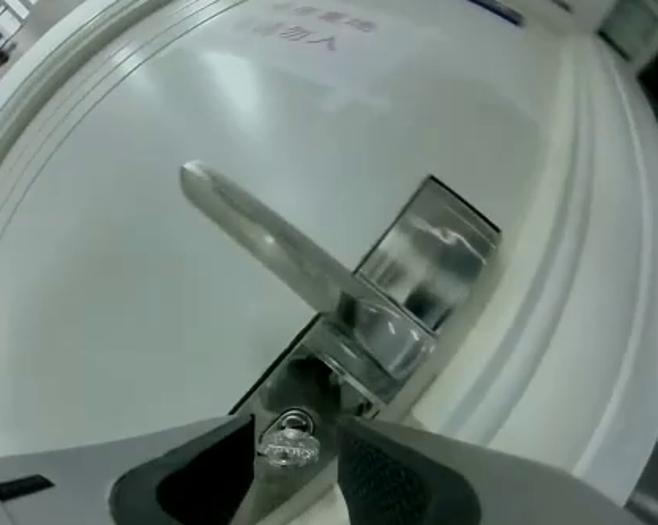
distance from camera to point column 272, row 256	97mm
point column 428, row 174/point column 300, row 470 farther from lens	point column 428, row 174
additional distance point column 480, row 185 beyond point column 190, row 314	38mm
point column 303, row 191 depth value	180mm
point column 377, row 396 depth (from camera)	129mm
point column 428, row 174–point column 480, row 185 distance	47mm
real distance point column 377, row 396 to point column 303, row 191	151mm
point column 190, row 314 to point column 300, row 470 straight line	132mm
